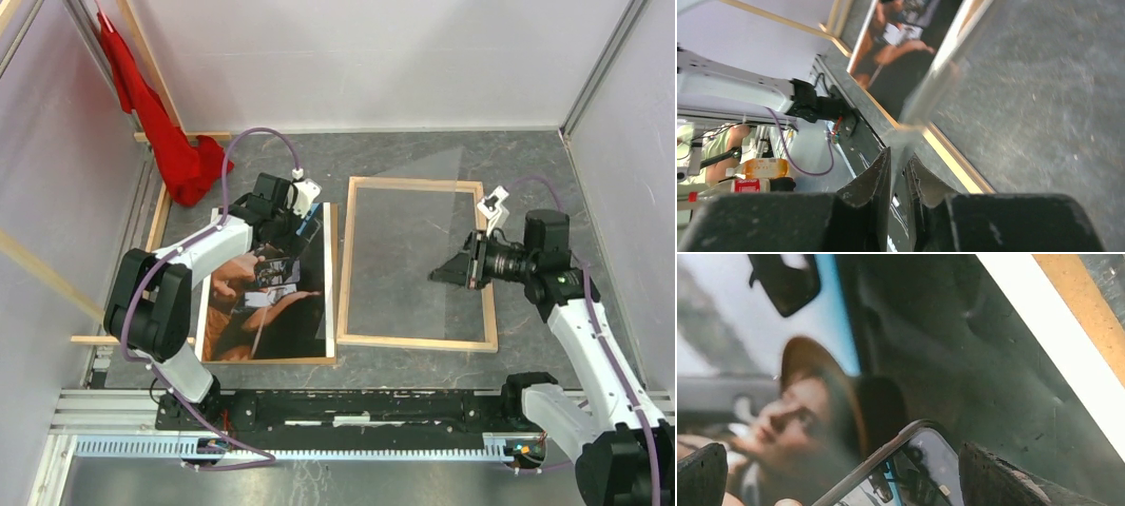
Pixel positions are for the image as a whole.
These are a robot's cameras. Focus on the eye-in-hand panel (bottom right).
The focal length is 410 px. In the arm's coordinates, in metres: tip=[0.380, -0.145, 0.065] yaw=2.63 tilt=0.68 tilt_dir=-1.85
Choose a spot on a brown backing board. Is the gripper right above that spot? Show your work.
Brown backing board: at (1051, 260)
Where the gripper would land: (859, 416)
Error right in the image ≈ 0.080 m
Error up in the image ≈ 0.070 m
Image right, in the arm's axes = (cos(yaw), sin(yaw)) = (cos(2.63), sin(2.63)) = (-0.872, 0.490)
Image up, in the arm's axes = (-sin(yaw), cos(yaw)) = (-0.490, -0.872)
Move = error right × image right + error up × image up = 0.080 × (-0.872, 0.490) + 0.070 × (-0.490, -0.872) = (-0.104, -0.022) m
Target = tip + move = (0.380, -0.145) + (-0.104, -0.022) = (0.276, -0.167) m
Length of the move = √((-0.104)² + (-0.022)²) = 0.106 m
Lined up (within 0.02 m)? 0.106 ≥ 0.02, so no
